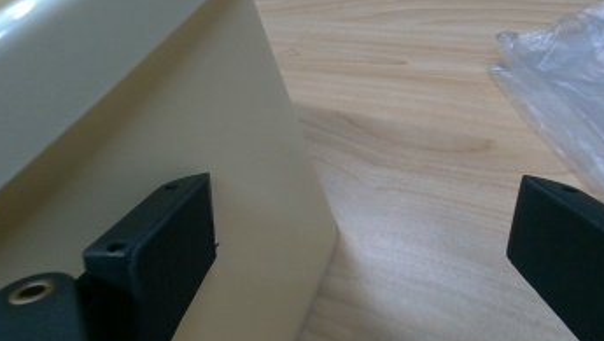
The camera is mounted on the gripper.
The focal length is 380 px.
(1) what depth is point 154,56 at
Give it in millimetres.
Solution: About 86 mm
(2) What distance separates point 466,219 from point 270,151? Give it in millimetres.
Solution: About 101 mm
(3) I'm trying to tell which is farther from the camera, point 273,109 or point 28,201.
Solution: Point 273,109
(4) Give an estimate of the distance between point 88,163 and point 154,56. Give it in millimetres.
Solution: About 27 mm
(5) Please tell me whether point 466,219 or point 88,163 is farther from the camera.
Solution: Point 466,219
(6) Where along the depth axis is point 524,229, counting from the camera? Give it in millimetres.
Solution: About 88 mm
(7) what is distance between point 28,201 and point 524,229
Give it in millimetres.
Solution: About 104 mm
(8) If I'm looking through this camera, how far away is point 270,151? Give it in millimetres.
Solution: About 131 mm
